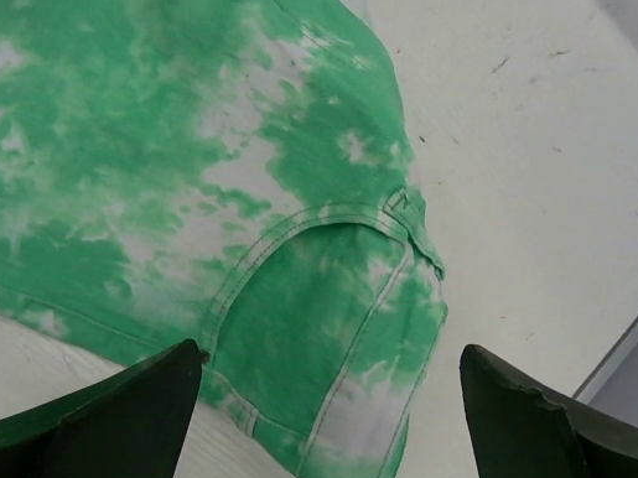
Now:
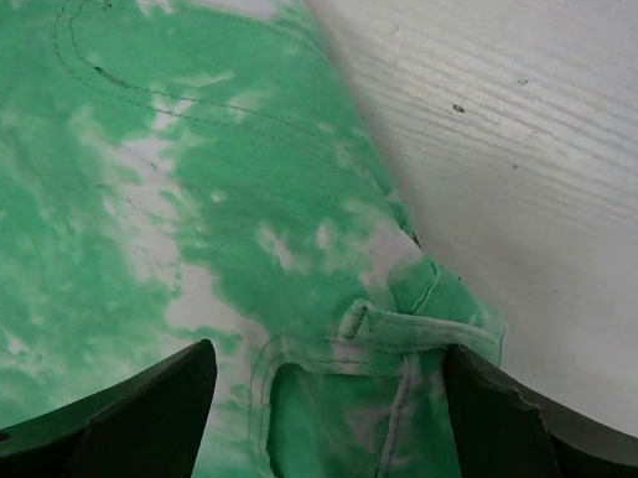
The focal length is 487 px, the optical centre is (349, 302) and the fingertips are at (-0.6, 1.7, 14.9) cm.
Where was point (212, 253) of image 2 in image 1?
[291, 136]
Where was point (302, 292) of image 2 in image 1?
[364, 177]
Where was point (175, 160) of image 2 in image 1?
[313, 67]
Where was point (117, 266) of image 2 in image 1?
[182, 118]
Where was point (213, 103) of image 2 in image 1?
[344, 52]
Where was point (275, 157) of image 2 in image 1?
[381, 97]
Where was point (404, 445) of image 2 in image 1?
[392, 297]
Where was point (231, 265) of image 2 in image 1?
[300, 150]
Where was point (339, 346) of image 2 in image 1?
[382, 212]
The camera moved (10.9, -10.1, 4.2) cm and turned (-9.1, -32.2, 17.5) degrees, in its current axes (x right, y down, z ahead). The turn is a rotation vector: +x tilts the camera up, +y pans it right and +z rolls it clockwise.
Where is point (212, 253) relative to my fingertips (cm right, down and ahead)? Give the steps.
Match in image 1: (291, 136)
Lens distortion: small
Without the rotation = (291, 136) rotated by (9.1, 32.2, -17.5) degrees = (511, 12)
Disparity in x = 511 - 212 = 299 px
Pixels from centre = 511 - 349 = 162 px
Depth = (focal length * move right - pixels from centre * move ahead) / disparity = (487 * 10.9 - 162 * 4.2) / 299 = (5308.3 - 680.4) / 299 = 4627.9 / 299 = 15.5 cm
Right of the camera = (x - centre x) * depth / focal length = (212 - 349) * 15.5 / 487 = -4.4 cm
Down from the camera = (y - centre y) * depth / focal length = (253 - 302) * 15.5 / 487 = -1.6 cm
Offset = (right, down, depth) - fingertips = (-4.4, -1.6, 15.5) - (-0.6, 1.7, 14.9) = (-3.8, -3.3, 0.6) cm
Between the fingers? no
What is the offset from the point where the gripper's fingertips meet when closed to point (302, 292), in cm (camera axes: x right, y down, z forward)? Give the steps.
Match in image 1: (364, 177)
Lens distortion: small
Without the rotation = (364, 177) rotated by (9.1, 32.2, -17.5) degrees = (616, 11)
Disparity in x = 616 - 302 = 314 px
Pixels from centre = 616 - 349 = 267 px
Depth = (focal length * move right - pixels from centre * move ahead) / disparity = (487 * 10.9 - 267 * 4.2) / 314 = (5308.3 - 1121.4) / 314 = 4186.9 / 314 = 13.3 cm
Right of the camera = (x - centre x) * depth / focal length = (302 - 349) * 13.3 / 487 = -1.3 cm
Down from the camera = (y - centre y) * depth / focal length = (292 - 302) * 13.3 / 487 = -0.3 cm
Offset = (right, down, depth) - fingertips = (-1.3, -0.3, 13.3) - (-0.6, 1.7, 14.9) = (-0.7, -2.0, -1.6) cm
Between the fingers? no
